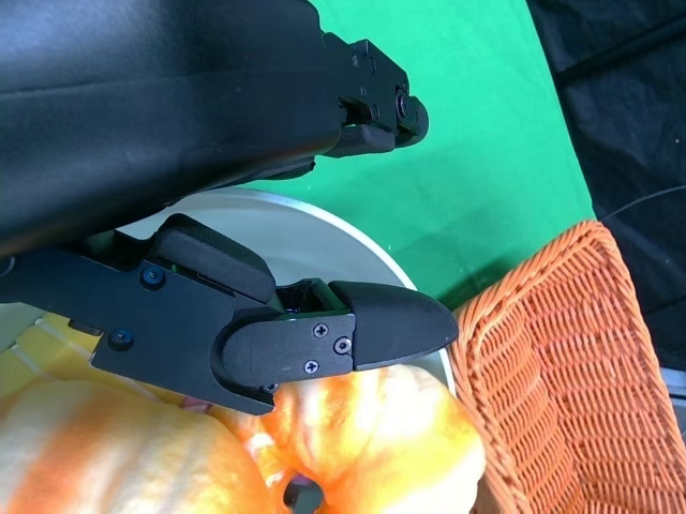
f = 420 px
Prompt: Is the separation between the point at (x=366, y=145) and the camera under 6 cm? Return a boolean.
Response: false

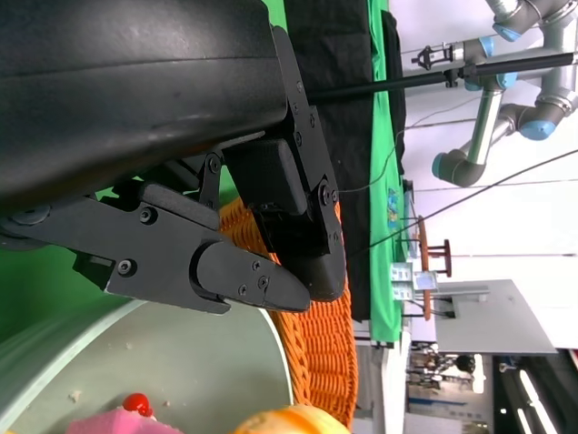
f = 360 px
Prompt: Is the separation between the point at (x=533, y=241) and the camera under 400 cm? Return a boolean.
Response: true

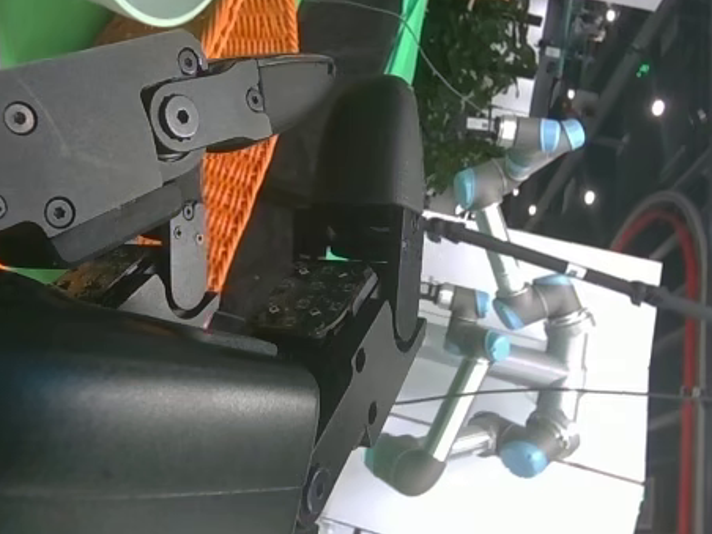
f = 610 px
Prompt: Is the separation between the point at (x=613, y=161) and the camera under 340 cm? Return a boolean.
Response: false

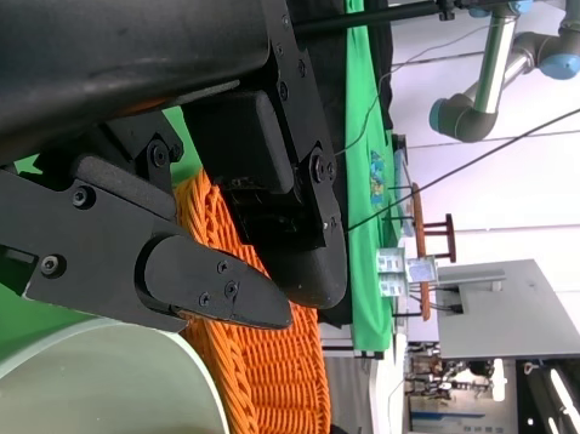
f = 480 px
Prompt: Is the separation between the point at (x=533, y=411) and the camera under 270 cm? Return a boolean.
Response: false

